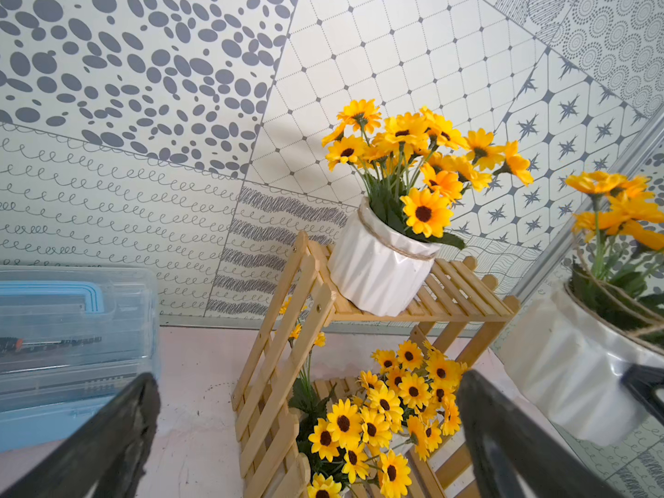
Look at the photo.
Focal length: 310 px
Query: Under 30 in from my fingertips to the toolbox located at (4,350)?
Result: Yes
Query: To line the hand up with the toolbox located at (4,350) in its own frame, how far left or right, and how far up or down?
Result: Left: 12.5 in, down: 7.0 in
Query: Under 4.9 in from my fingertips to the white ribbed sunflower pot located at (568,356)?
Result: No
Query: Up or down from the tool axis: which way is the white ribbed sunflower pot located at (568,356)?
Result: Down
